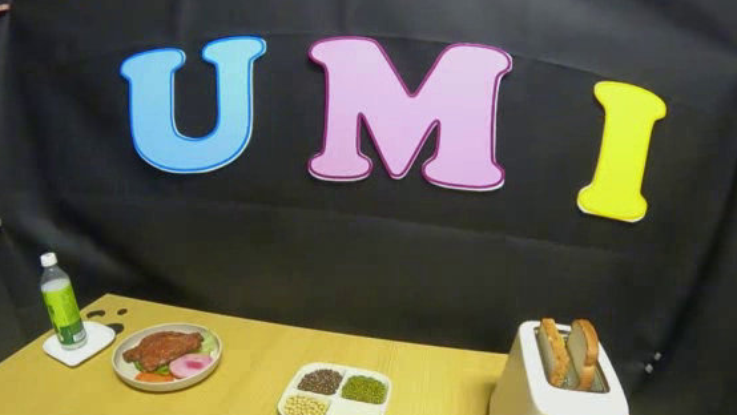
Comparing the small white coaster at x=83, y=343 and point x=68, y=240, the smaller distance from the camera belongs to the small white coaster at x=83, y=343.
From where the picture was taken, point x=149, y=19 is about 0.757 metres away.
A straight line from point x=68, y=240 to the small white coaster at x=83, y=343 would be 0.411 metres long.
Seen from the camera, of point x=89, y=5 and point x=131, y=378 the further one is point x=89, y=5.
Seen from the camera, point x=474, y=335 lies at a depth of 0.799 metres.
